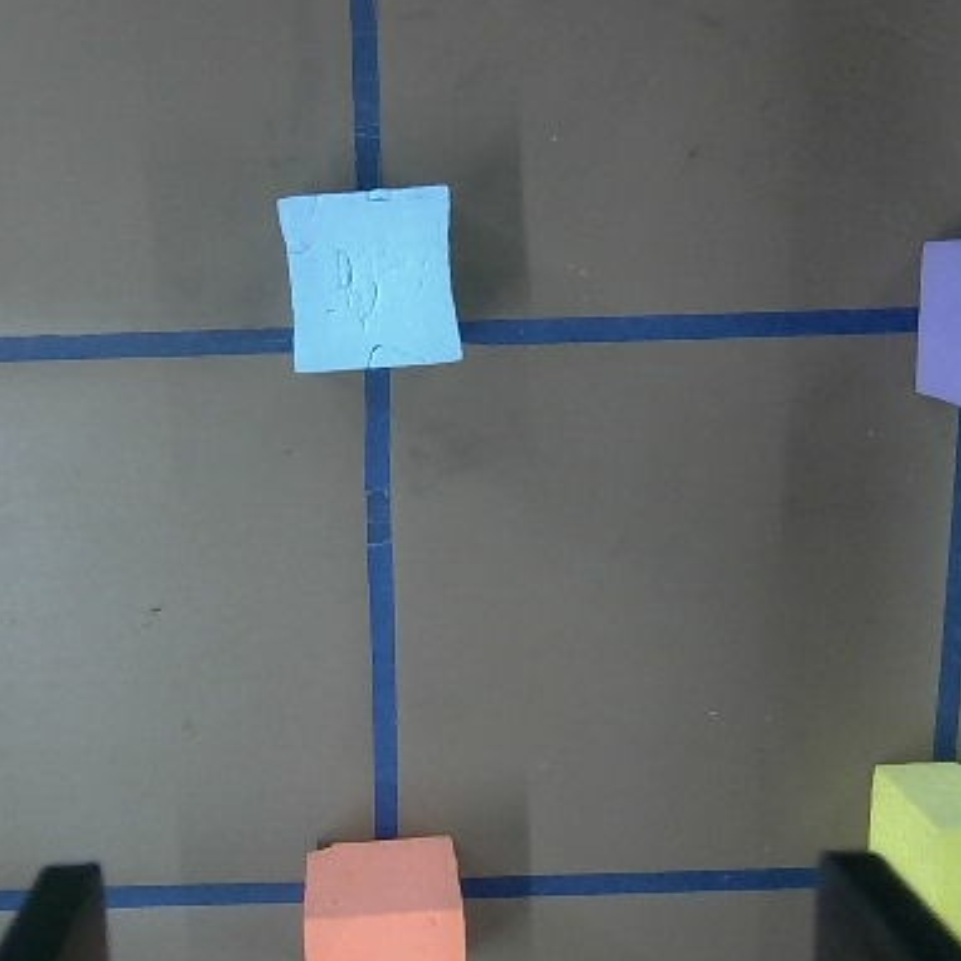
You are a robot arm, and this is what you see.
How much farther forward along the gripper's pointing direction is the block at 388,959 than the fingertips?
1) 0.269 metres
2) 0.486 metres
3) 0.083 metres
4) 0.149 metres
1
